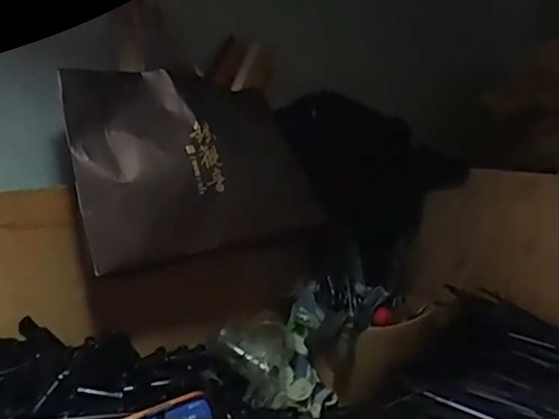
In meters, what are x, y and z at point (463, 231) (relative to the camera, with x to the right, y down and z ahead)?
(0.269, 0.032, 0.875)

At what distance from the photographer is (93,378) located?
2.177ft

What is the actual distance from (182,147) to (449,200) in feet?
1.403

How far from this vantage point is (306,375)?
80.5 centimetres

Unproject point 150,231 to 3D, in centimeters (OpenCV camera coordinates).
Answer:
(-13.8, 2.4, 63.9)

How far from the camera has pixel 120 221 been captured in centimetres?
62.4

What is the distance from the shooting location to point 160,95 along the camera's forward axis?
682 millimetres

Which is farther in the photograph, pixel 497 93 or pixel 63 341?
pixel 497 93

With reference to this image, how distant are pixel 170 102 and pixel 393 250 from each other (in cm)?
43.0

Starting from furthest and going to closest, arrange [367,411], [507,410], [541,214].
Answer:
1. [541,214]
2. [367,411]
3. [507,410]

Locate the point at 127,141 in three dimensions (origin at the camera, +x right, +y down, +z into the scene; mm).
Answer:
(-163, -73, 643)

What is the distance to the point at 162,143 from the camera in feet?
2.159

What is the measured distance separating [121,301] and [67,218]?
0.129 m

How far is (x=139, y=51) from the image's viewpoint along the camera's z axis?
0.742 m

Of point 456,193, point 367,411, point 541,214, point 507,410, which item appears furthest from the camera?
point 456,193

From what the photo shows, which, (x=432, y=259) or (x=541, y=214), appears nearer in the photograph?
(x=541, y=214)

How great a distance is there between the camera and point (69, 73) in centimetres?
61.4

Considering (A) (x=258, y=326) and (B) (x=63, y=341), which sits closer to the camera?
(B) (x=63, y=341)

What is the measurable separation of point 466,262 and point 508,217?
0.091 meters

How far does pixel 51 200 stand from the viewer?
2.180ft

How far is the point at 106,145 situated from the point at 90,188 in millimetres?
51

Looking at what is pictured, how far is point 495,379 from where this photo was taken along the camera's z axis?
69.5 centimetres

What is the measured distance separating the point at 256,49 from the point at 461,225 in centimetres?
39.6
